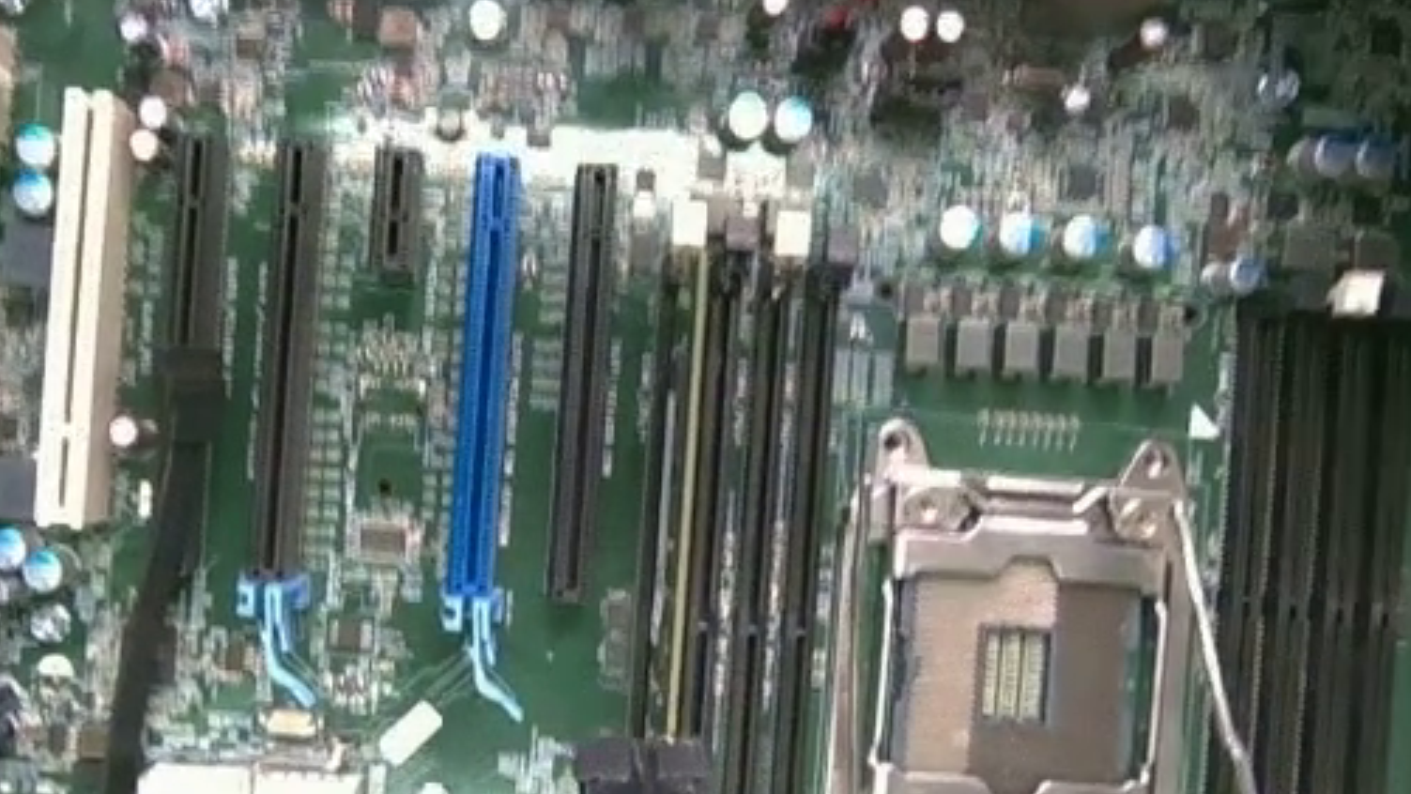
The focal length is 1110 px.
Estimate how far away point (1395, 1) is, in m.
0.240
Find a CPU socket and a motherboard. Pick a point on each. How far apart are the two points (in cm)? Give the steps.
CPU socket: at (1032, 691), depth ≈ 23.5 cm
Motherboard: at (725, 358), depth ≈ 23.3 cm
Gap across the image ≈ 9.7 cm
Depth gap = 23.5 − 23.3 = 0.2 cm
Straight-line distance = √(gap across the image² + depth gap²) = √(9.7² + 0.2²) = 9.7 cm
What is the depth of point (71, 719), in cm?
23.3
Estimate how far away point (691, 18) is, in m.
0.236
